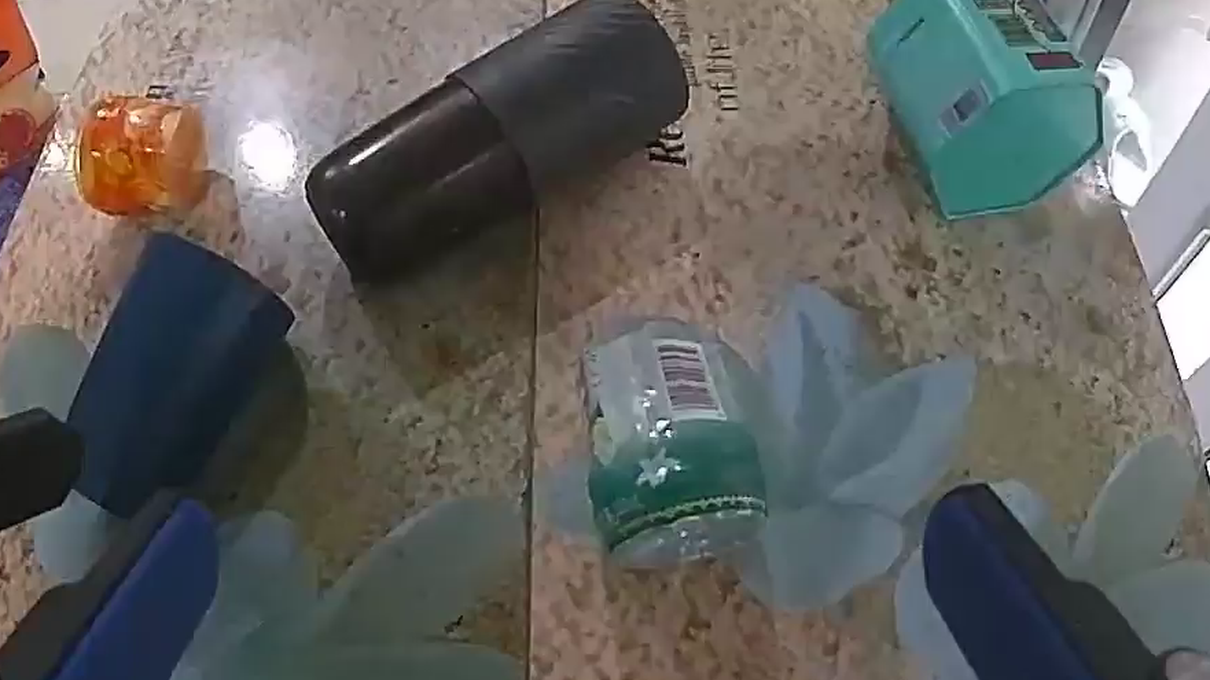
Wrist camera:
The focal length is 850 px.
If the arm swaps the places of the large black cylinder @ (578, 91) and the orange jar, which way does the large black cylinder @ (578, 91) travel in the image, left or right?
left

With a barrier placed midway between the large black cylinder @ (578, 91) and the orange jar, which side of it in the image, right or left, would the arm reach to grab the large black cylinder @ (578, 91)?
right

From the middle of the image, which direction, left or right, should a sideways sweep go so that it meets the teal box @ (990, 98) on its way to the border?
right

